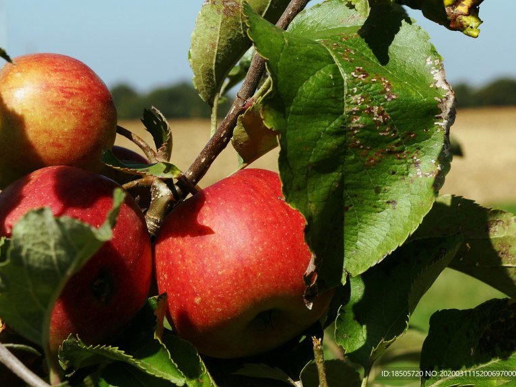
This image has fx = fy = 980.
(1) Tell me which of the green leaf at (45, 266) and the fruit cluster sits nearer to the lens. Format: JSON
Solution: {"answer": "green leaf"}
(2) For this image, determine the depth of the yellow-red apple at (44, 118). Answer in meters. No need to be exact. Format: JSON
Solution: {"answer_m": 0.44}
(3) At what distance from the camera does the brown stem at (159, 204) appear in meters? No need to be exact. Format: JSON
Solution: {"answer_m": 0.43}
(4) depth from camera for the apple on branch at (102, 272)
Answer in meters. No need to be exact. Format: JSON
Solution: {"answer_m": 0.40}
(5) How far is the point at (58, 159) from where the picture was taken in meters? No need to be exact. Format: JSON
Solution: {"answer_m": 0.44}
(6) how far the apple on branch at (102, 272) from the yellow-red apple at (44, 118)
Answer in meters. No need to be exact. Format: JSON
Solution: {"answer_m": 0.08}
